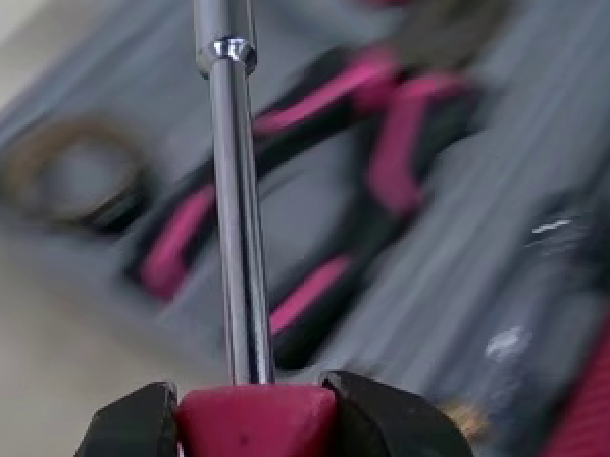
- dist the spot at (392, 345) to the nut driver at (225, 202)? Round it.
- approximately 8 cm
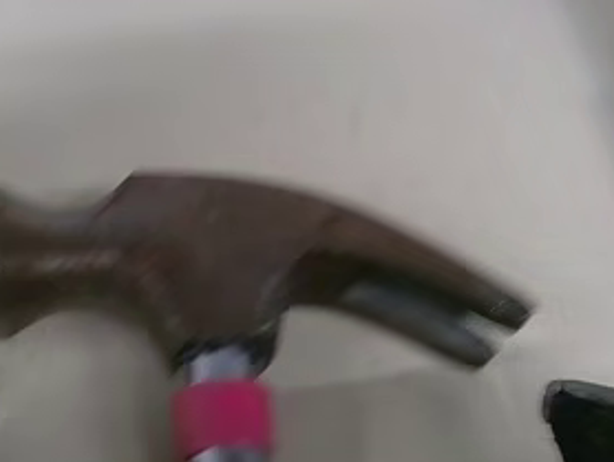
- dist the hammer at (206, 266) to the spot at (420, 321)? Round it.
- approximately 3 cm
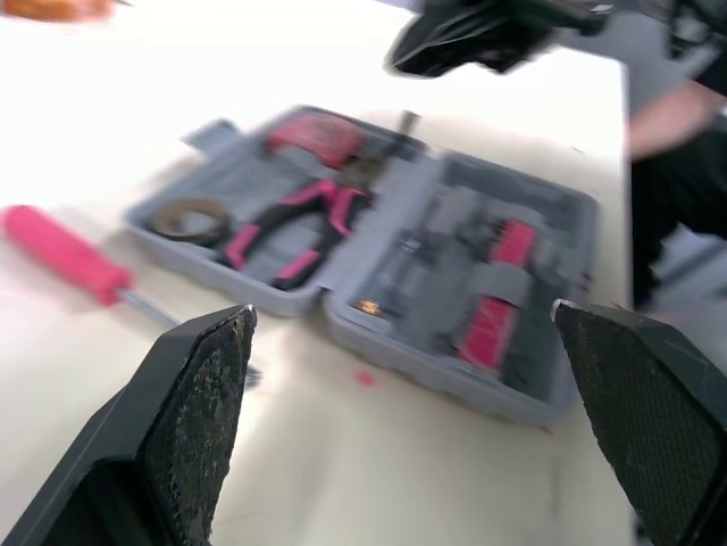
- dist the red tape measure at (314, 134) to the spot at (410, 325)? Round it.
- approximately 19 cm
